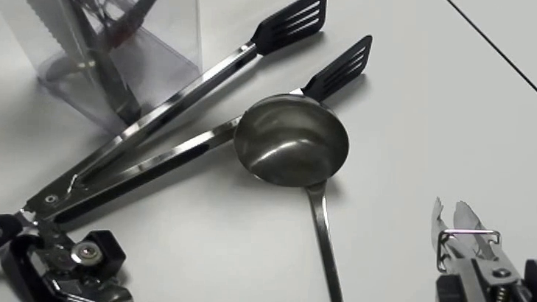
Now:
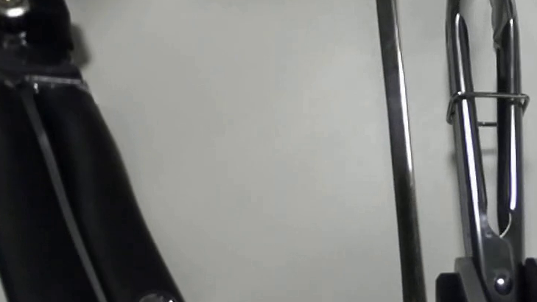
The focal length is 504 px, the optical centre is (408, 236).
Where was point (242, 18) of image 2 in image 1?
[231, 248]
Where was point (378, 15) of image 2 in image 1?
[316, 248]
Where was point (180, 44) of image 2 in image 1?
[191, 266]
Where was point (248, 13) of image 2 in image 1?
[235, 245]
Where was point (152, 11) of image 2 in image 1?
[167, 242]
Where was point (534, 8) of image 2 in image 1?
[399, 244]
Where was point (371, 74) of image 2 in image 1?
[317, 286]
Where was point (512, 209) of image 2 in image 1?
out of view
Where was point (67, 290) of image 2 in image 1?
out of view
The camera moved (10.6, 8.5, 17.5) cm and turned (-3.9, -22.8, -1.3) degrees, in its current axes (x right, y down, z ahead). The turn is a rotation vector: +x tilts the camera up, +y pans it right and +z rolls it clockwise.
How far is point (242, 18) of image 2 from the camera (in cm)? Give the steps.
Match in image 1: (231, 248)
Lens distortion: small
Corrected for the turn = (231, 248) rotated by (3.9, 22.8, 1.3) degrees = (439, 212)
Disparity in x = 439 − 242 = 197 px
Pixels from centre = 439 − 408 = 31 px
Depth = (focal length × move right − pixels from centre × move ahead) ÷ disparity = (504 × 10.6 − 31 × 17.5) ÷ 197 = (5342.4 − 542.5) ÷ 197 = 4799.9 ÷ 197 = 24.4 cm
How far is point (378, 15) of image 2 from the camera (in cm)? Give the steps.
Match in image 1: (316, 248)
Lens distortion: small
Corrected for the turn = (316, 248) rotated by (3.9, 22.8, 1.3) degrees = (520, 213)
Disparity in y = 213 − 15 = 198 px
Pixels from centre = 213 − 236 = -23 px
Depth = (focal length × move down − pixels from centre × move ahead) ÷ disparity = (504 × 8.5 − (-23) × 17.5) ÷ 198 = (4284 − (-402.5)) ÷ 198 = 4686.5 ÷ 198 = 23.7 cm
